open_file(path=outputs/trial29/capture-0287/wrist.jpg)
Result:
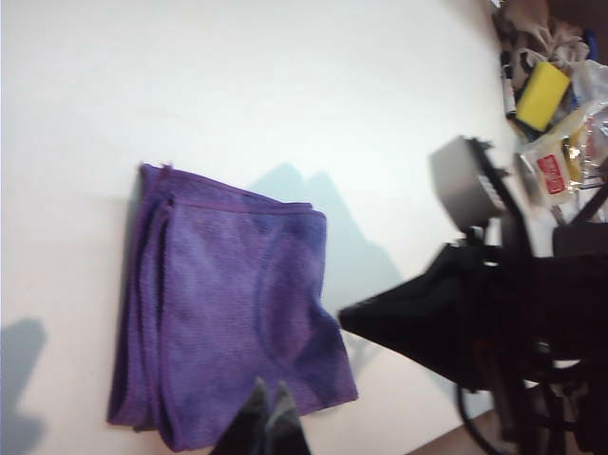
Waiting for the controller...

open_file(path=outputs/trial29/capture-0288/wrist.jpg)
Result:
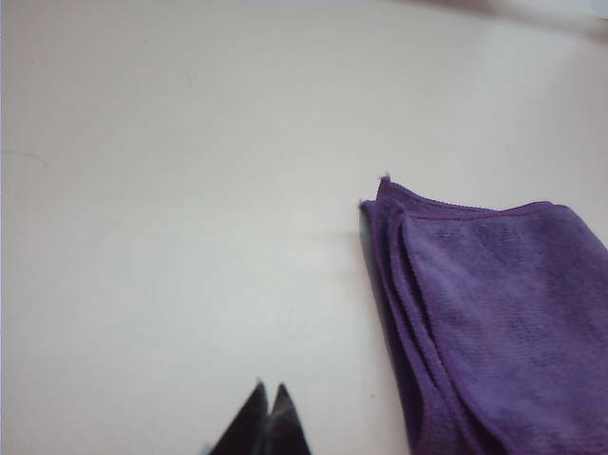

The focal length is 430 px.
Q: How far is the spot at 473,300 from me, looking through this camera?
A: approx. 22.0 centimetres
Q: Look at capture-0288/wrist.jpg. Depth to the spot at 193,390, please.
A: approx. 17.1 centimetres
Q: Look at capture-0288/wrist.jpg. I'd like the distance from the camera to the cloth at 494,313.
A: approx. 21.9 centimetres
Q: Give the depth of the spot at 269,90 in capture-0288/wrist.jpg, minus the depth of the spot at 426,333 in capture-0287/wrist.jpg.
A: 8.4 centimetres
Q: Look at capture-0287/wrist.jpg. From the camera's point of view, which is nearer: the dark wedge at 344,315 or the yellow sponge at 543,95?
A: the dark wedge
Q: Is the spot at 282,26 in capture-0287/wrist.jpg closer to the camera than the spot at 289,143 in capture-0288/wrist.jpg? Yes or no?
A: no
